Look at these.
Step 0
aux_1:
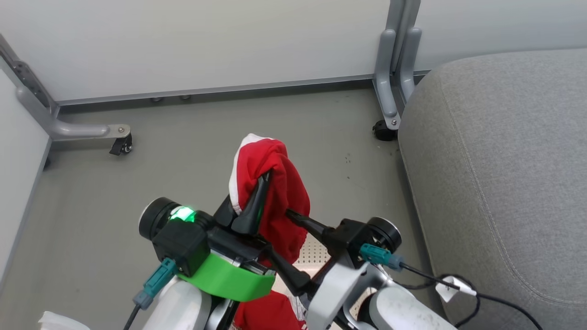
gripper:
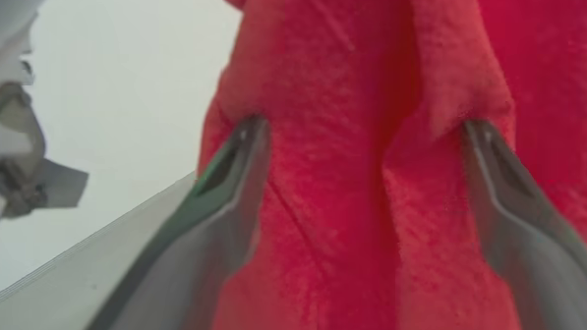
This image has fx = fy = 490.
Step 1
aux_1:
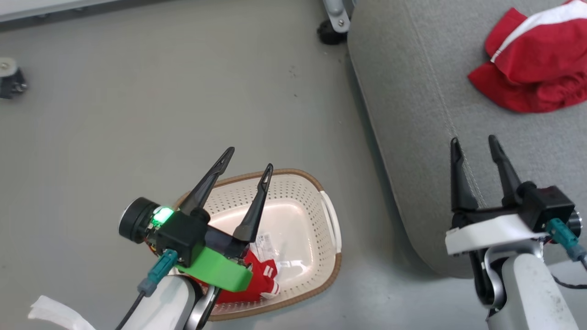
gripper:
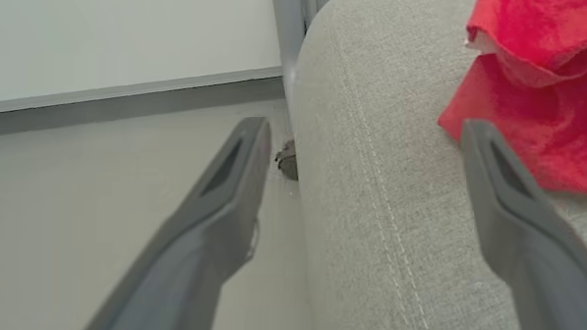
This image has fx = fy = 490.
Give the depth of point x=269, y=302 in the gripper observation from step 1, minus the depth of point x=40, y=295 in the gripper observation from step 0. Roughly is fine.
-0.13 m.
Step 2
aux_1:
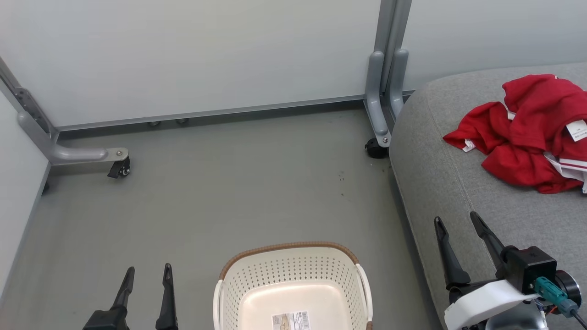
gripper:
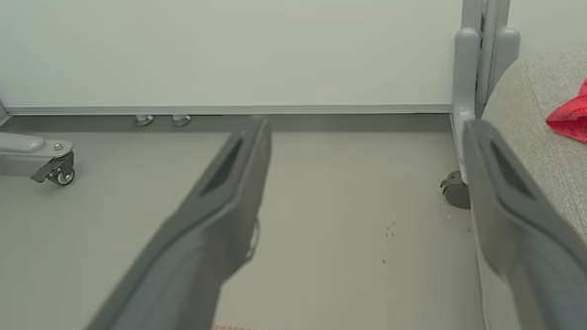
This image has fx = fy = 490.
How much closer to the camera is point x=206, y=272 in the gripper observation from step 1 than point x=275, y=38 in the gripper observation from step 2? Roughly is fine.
0.77 m.
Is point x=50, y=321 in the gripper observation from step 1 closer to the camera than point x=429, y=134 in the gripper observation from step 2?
Yes.
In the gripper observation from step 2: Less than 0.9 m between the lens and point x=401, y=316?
Yes.
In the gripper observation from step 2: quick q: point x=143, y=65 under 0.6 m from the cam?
No.
